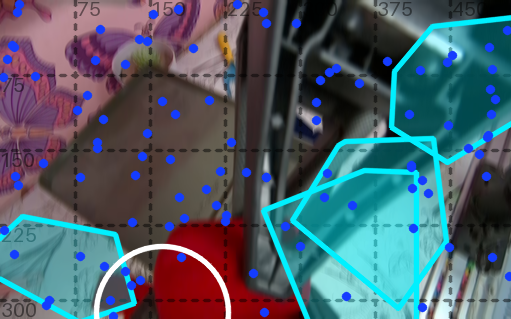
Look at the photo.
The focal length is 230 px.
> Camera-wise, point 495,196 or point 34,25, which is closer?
Checking point 495,196 against point 34,25, the one with less depth is point 34,25.
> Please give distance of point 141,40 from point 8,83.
Point 141,40 and point 8,83 are 10 in apart.
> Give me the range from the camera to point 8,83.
Point 8,83 sits 14 in from the camera.
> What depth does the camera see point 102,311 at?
Point 102,311 lies at roughly 13 in from the camera.
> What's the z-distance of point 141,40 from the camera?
Seen from the camera, point 141,40 lies at a depth of 19 in.
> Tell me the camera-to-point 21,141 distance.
Point 21,141 is at a depth of 16 in.
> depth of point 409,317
From the viewpoint of this photo, point 409,317 is 15 in away.
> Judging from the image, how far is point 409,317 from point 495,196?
distance from point 409,317 to point 495,196 is roughly 10 in
